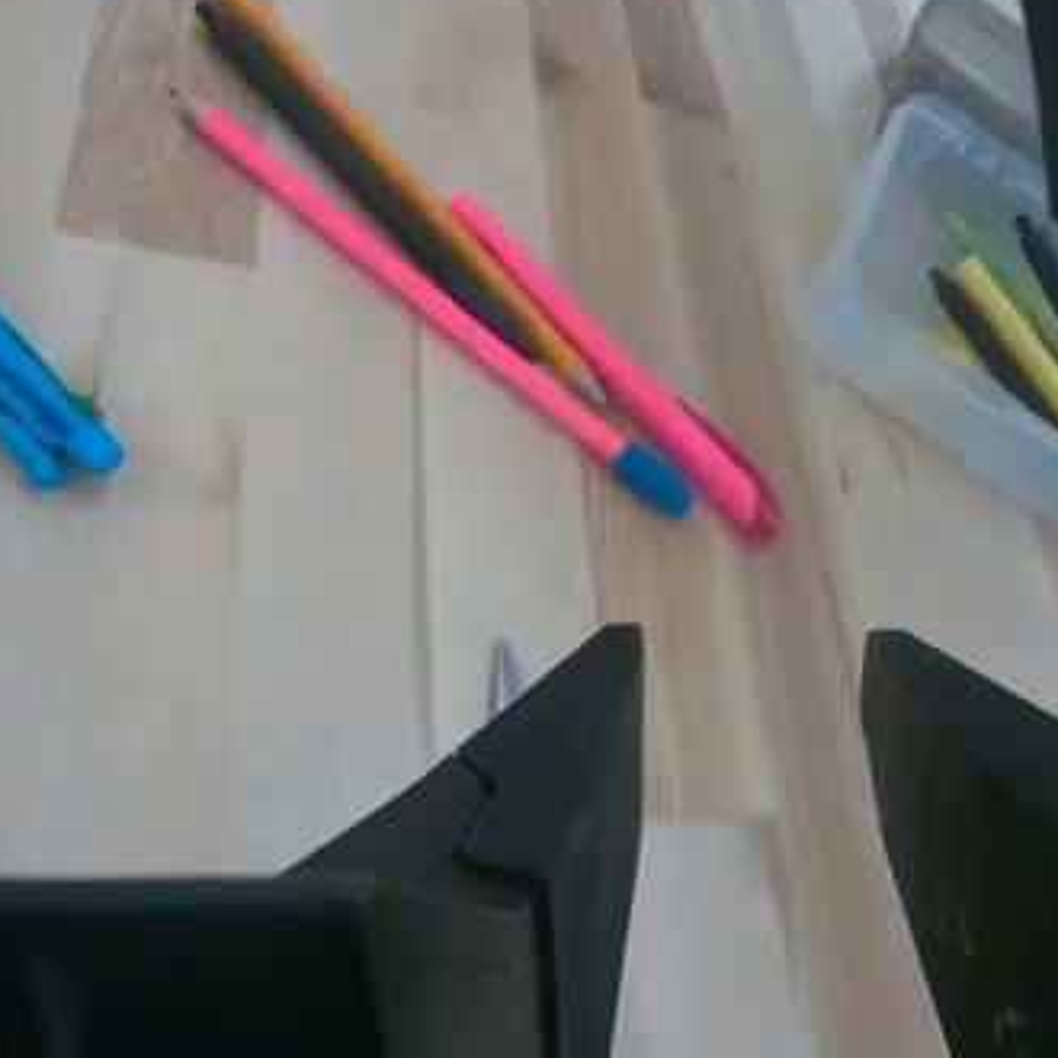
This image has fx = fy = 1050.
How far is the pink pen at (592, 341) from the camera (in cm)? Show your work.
Actual size ≈ 13.6 cm
Edge pixels: (454, 199), (773, 528)
Size in the image = √((773 − 454)² + (528 − 199)²) = 458 px
Depth = focal length × actual size / size in the image = 1050 × 13.6 / 458 = 31.2 cm
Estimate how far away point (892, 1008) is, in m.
0.253
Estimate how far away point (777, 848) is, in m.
0.260
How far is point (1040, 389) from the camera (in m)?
0.382
